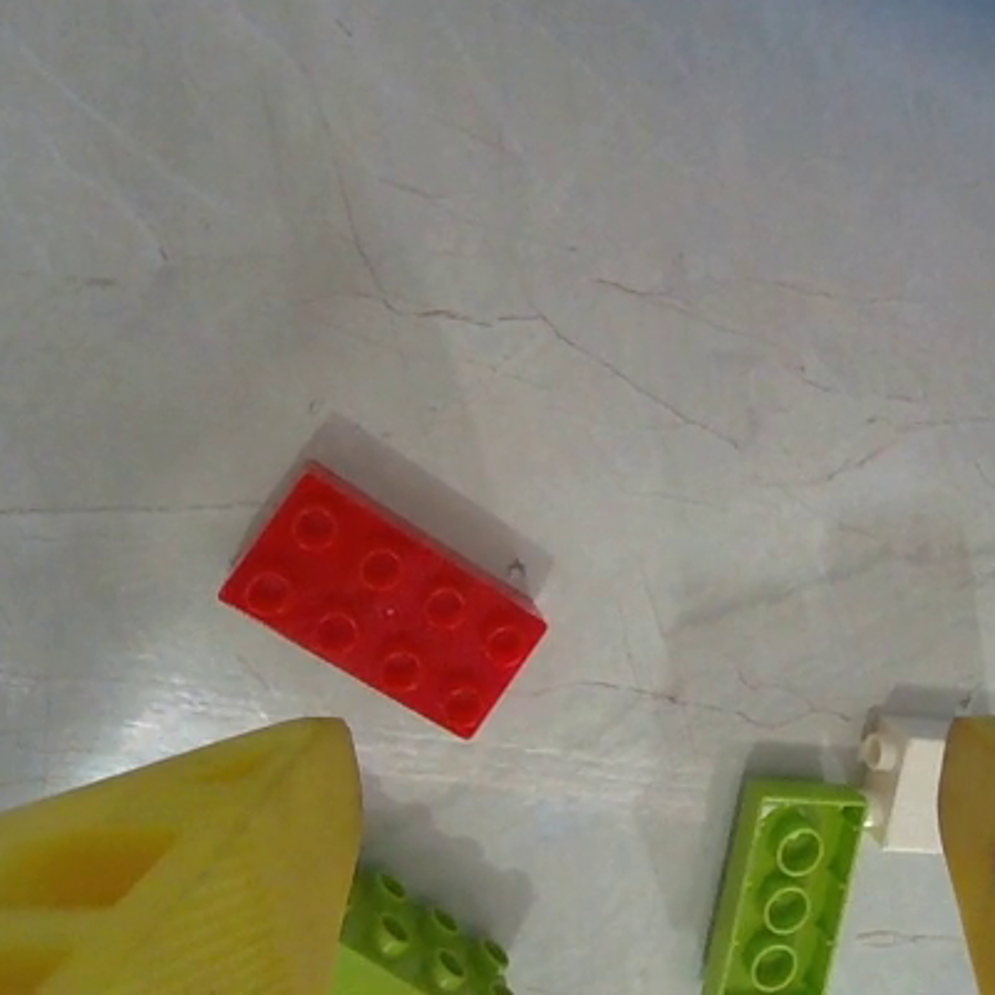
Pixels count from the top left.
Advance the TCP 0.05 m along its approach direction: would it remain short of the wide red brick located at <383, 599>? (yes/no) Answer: Yes.
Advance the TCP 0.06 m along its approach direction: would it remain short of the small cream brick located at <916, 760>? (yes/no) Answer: Yes.
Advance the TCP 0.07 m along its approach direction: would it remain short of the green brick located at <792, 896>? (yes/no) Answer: Yes.
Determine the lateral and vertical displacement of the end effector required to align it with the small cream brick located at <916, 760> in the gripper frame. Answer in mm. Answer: 72 mm right; 124 mm down.
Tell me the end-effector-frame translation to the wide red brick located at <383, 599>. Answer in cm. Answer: 5.5 cm left; 5.6 cm down; 10.0 cm forward.
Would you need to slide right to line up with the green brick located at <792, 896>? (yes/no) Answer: Yes.
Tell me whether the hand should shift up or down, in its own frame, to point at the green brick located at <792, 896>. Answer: Down.
